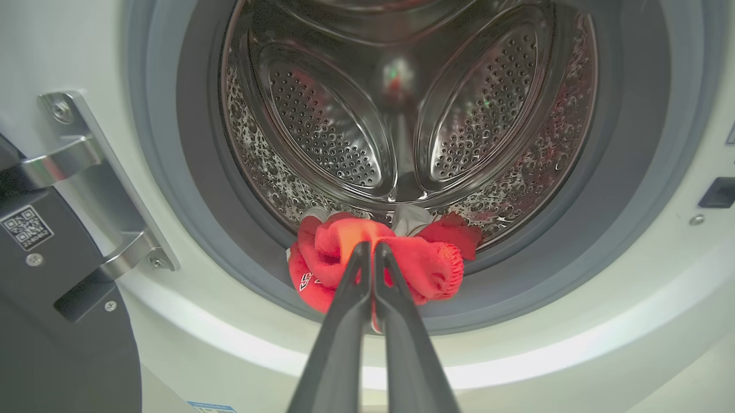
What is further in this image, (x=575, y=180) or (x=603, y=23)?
(x=575, y=180)

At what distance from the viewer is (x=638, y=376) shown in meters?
0.257

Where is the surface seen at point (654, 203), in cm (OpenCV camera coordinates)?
(17.0, -1.3, 15.8)

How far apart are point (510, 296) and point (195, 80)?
0.259 metres

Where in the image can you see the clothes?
(425, 267)

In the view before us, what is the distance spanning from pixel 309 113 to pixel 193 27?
0.374 metres

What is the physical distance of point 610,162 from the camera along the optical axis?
168mm

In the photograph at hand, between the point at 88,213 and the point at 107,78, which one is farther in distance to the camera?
the point at 88,213

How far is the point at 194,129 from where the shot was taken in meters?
0.165

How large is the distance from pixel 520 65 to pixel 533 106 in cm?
6.5

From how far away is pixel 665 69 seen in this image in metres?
0.117

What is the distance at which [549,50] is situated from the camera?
36.3 centimetres

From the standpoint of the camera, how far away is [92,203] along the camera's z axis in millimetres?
167

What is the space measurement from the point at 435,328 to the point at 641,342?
0.167 m

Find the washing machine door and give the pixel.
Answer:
[51,287]

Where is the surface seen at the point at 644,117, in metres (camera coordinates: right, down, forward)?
(0.146, -0.057, 0.139)

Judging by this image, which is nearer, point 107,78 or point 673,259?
point 107,78

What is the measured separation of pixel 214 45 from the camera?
15.6cm

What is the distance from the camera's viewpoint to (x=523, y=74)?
40.4 cm
